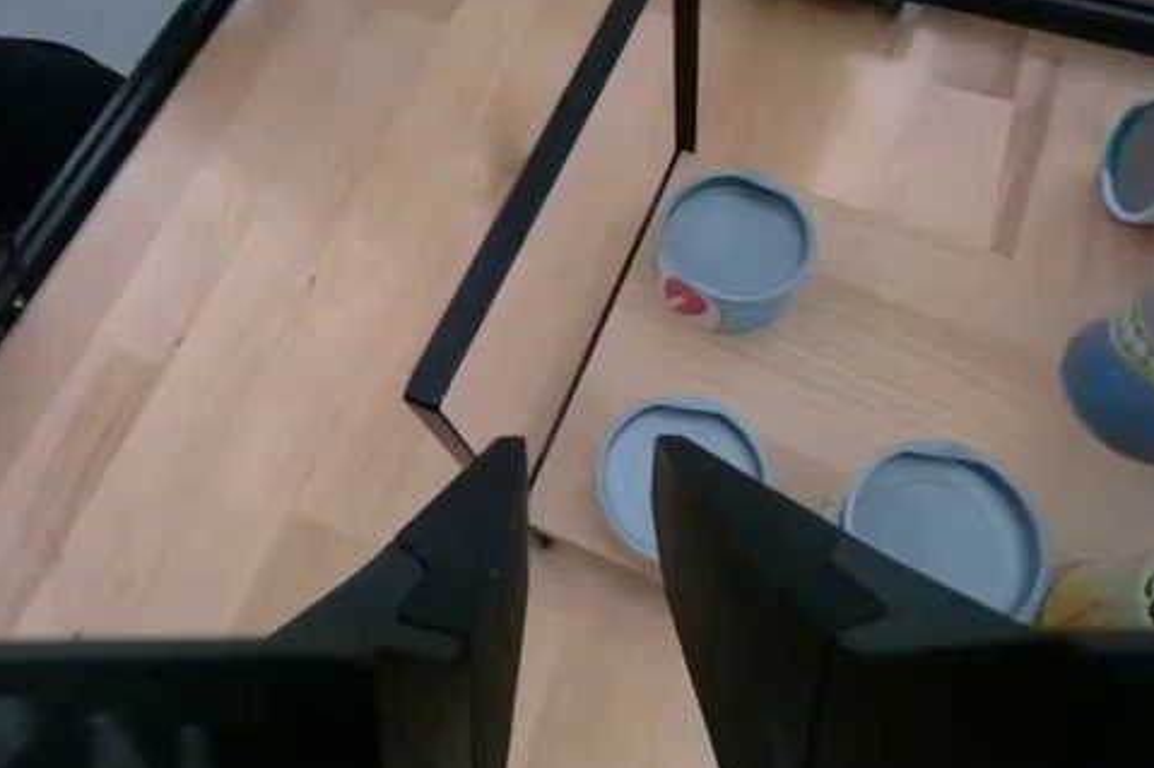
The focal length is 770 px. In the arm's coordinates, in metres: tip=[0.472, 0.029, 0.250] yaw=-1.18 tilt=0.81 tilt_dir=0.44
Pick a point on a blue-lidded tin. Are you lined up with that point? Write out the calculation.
Blue-lidded tin: at (738, 234)
Where the gripper would land, going straight down: (581, 640)
Gap right in the picture: about 0.071 m
Gap up in the picture: about 0.157 m
Picture right, in the arm's axes = (cos(yaw), sin(yaw)) = (cos(-1.18), sin(-1.18)) = (0.381, -0.925)
Picture up, in the arm's axes = (-sin(yaw), cos(yaw)) = (0.925, 0.381)
Move = gap right * picture right + gap up * picture up = 0.071 * (0.381, -0.925) + 0.157 * (0.925, 0.381) = (0.172, -0.006) m
Goal = tip + move = (0.472, 0.029) + (0.172, -0.006) = (0.644, 0.023) m
Distance to move = sqrt(0.172^2 + (-0.006)^2) = 0.172 m
Lined up (within 0.02 m)? 0.172 >= 0.02, so no
